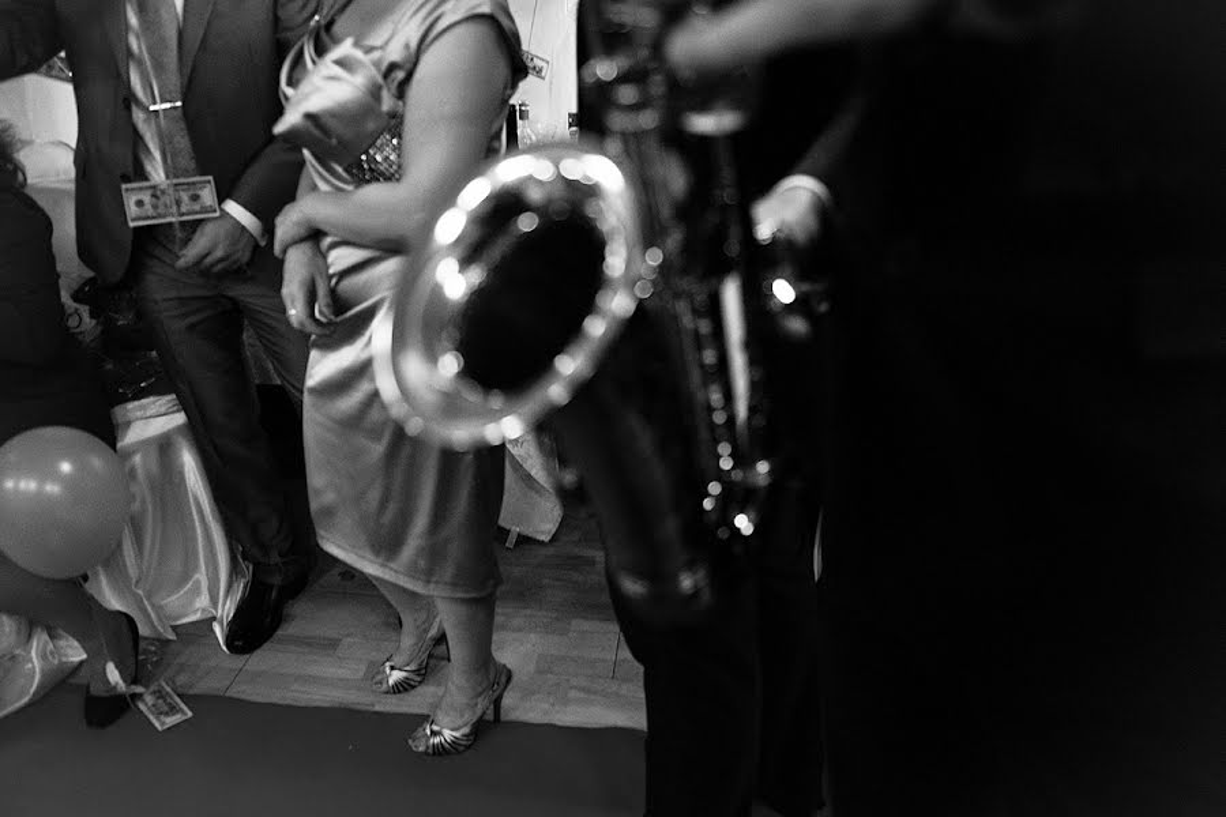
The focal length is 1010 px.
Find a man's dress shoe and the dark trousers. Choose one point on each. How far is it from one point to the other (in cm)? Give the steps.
Man's dress shoe: at (260, 613), depth ≈ 237.7 cm
Dark trousers: at (228, 388), depth ≈ 229.8 cm
Difference across the image ≈ 52.8 cm
Depth difference = 237.7 − 229.8 = 7.9 cm
Total distance = √(difference across the image² + depth difference²) = √(52.8² + 7.9²) = 53.4 cm
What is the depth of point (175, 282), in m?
2.227
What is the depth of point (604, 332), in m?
1.115
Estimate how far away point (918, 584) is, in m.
1.076
